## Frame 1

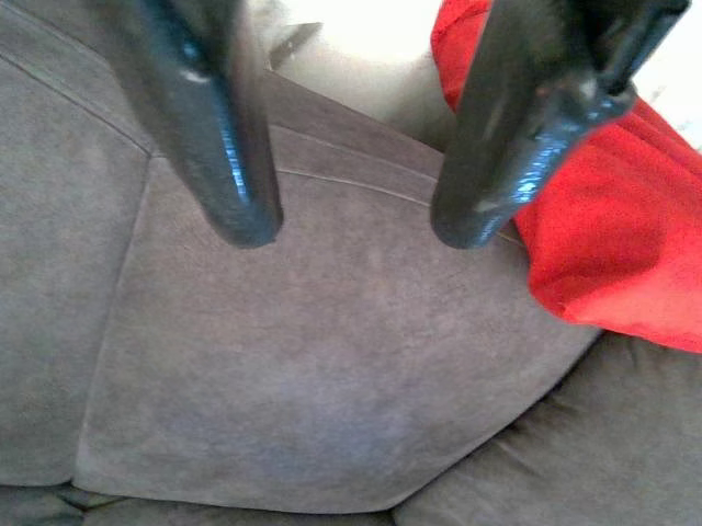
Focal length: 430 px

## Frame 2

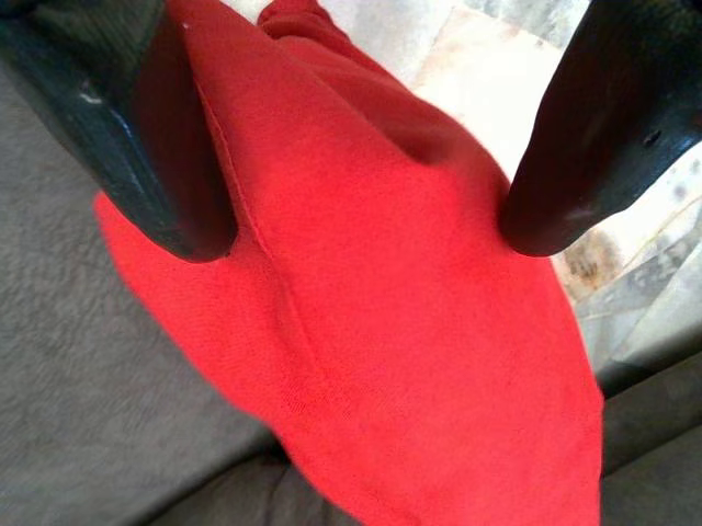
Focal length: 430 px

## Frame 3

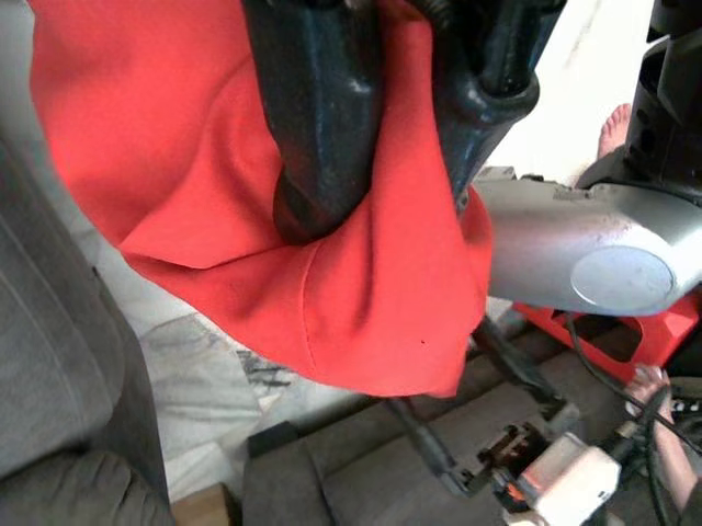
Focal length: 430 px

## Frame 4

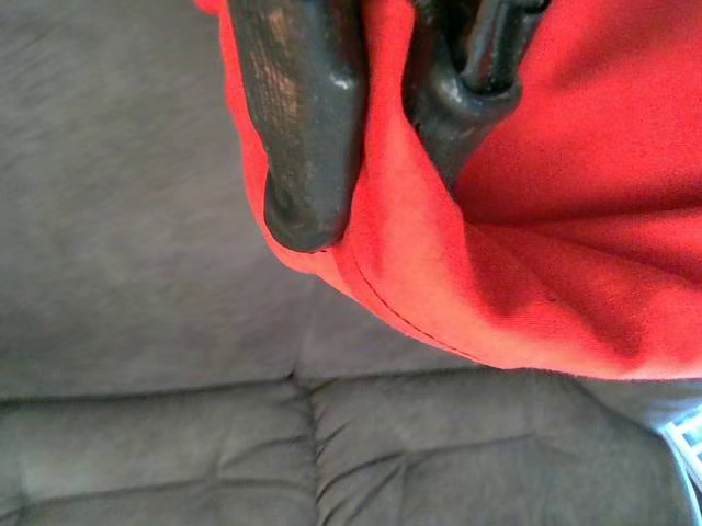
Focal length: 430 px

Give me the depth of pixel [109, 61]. Roughly 31.4 centimetres.
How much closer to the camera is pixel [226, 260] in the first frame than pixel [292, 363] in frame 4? 32.3 centimetres.
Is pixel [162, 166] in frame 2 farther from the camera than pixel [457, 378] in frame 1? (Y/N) N.
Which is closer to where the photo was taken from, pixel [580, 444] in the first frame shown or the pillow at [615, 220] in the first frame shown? The pillow at [615, 220] in the first frame shown.
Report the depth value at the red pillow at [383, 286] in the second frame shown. Roughly 9.1 centimetres.
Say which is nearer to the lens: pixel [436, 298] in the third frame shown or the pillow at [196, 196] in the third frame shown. Pixel [436, 298] in the third frame shown.
